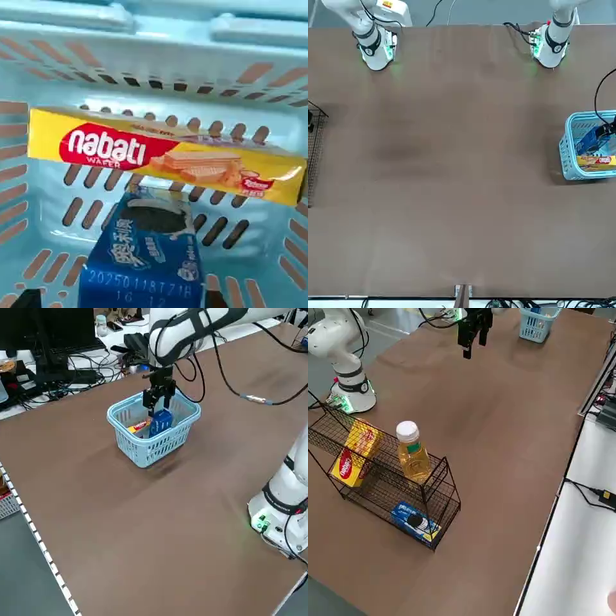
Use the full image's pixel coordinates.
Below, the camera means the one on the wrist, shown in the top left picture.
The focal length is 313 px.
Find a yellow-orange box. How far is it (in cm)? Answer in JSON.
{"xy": [164, 155], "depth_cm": 21.3}
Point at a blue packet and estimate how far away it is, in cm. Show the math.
Pixel: (143, 281)
Edge pixels: (86, 263), (203, 285)
Size in pixels = sqrt((203 - 86)^2 + (285 - 263)^2) = 119 px
Actual size ≈ 6.0 cm
Depth = focal length * actual size / size in pixels = 313 * 6.0 / 119 = 15.8 cm
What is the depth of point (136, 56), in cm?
16.7
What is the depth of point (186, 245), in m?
0.195
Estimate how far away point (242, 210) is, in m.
0.318
